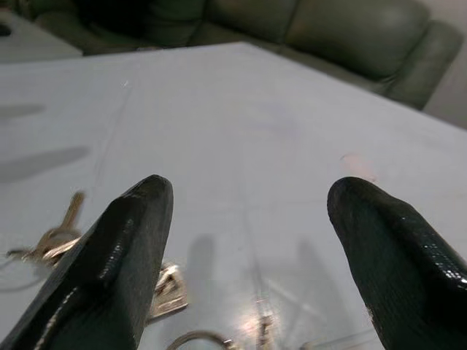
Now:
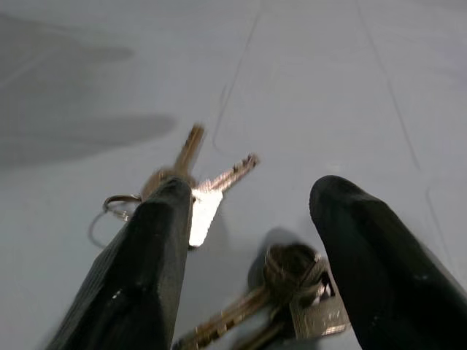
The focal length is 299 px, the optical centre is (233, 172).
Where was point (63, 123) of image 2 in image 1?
out of view
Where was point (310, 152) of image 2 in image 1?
hidden
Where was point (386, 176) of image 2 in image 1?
[209, 199]
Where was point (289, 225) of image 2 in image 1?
hidden
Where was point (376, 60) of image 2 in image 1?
[209, 121]
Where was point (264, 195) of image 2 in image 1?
hidden
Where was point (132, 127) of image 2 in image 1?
[21, 197]
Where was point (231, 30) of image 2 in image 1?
[96, 110]
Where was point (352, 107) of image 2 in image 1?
[189, 158]
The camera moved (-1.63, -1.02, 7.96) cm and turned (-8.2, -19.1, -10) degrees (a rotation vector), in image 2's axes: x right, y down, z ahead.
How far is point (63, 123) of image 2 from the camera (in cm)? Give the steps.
In image 1: out of view, so can't triangulate
Depth by eye ~ 13.5 cm
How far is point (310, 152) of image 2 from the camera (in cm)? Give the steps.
In image 1: hidden, so can't triangulate
Depth by eye ~ 14.4 cm
